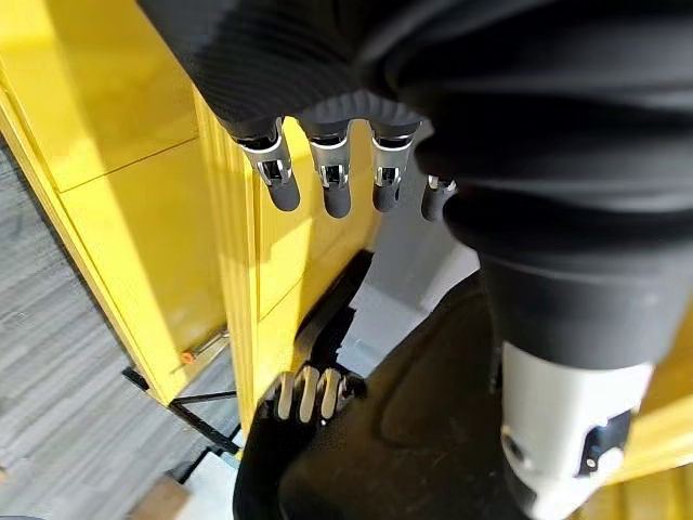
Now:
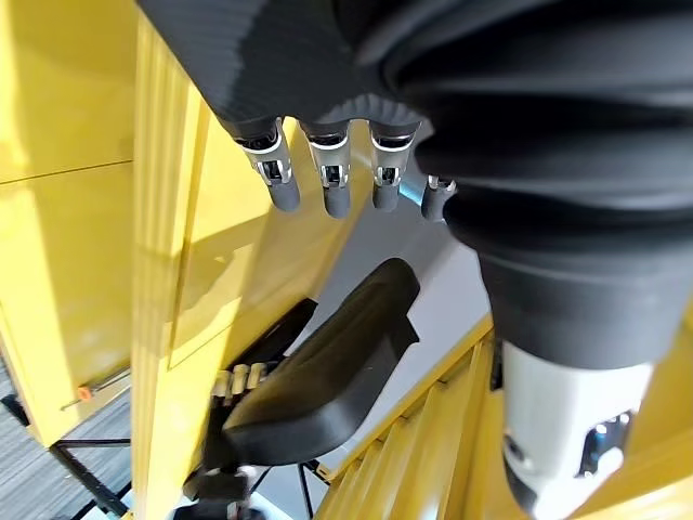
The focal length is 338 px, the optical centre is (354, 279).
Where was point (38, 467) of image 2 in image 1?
[161, 423]
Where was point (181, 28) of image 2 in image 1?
on the gripper
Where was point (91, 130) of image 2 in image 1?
[145, 117]
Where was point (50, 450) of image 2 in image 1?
[168, 407]
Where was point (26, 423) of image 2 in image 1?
[146, 387]
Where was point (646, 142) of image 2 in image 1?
on the gripper
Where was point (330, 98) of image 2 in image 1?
on the gripper
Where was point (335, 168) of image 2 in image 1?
on the gripper
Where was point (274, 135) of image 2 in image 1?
on the gripper
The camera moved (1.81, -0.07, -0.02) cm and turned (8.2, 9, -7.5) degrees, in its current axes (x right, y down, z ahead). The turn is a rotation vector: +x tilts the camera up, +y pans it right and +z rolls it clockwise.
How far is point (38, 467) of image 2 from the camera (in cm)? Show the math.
In image 1: (161, 423)
Lens distortion: small
Without the rotation = (161, 423) rotated by (-8.2, -9, 7.5) degrees = (38, 470)
Parallax in y = 470 - 467 = 3 px, too small to triangulate
Depth by eye ≈ 121.8 cm
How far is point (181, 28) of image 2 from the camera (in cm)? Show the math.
In image 1: it moves with the camera, so can't triangulate
Depth by eye ≈ 6.8 cm
